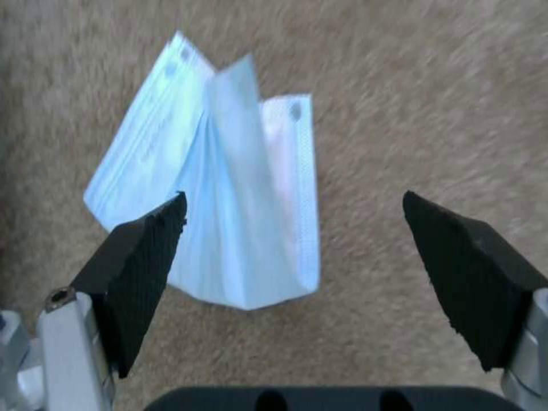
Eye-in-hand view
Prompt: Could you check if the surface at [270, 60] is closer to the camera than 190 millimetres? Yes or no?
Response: yes

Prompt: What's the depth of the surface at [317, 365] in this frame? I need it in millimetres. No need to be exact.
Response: ~131 millimetres

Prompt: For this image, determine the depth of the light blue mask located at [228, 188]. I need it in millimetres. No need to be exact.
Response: ~139 millimetres

